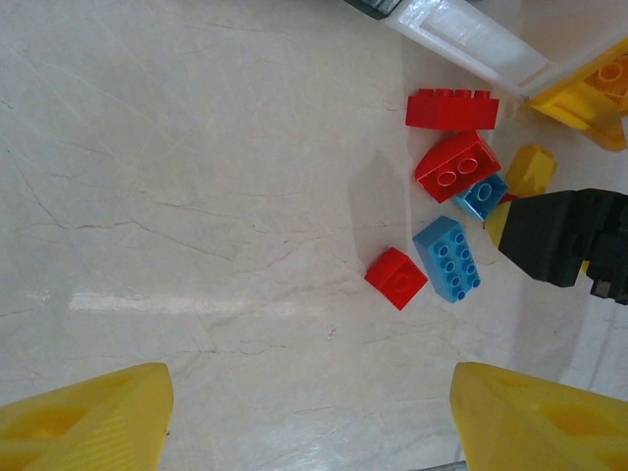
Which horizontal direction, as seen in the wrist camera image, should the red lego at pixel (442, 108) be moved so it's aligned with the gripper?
Left
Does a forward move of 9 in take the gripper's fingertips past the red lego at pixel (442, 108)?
Yes
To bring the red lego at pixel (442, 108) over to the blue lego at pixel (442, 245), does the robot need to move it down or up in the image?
Down
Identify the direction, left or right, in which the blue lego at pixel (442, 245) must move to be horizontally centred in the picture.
Left
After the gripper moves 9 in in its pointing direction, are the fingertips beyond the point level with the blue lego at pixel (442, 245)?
Yes
